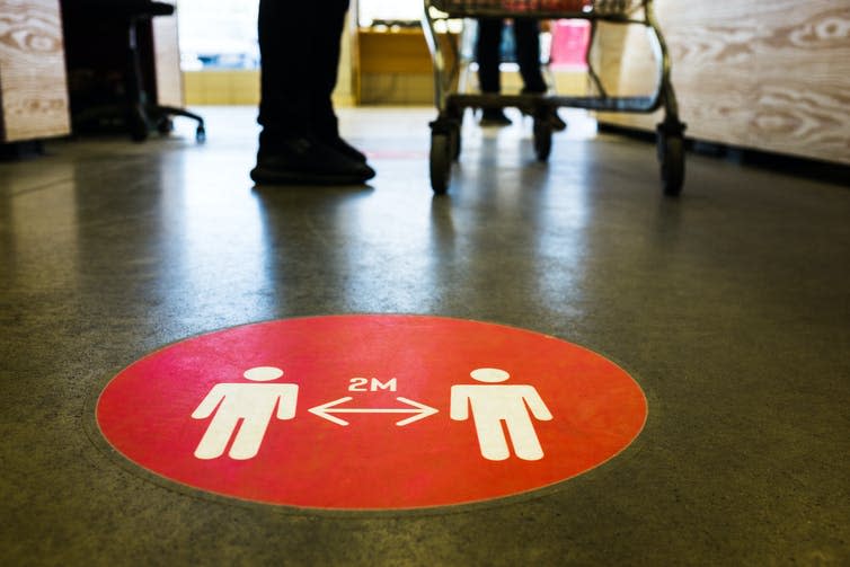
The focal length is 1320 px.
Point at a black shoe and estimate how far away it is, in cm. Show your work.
Pixel: (308, 165)
Edge pixels: (257, 160), (373, 170)
Span in pixels = sqrt((373 - 257)**2 + (170 - 160)**2) = 116 px
Real span ~ 27.2 cm
Distance from the camera = focal length * real span / span in pixels = 1320 * 27.2 / 116 = 309.5 cm
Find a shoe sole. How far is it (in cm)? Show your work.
Pixel: (306, 178)
Edge pixels: (250, 176), (373, 176)
Span in pixels = 373 - 250 = 123 px
Real span ~ 28.8 cm
Distance from the camera = focal length * real span / span in pixels = 1320 * 28.8 / 123 = 309.1 cm
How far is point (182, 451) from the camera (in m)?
1.670
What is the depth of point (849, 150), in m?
3.202
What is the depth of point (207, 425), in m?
1.714
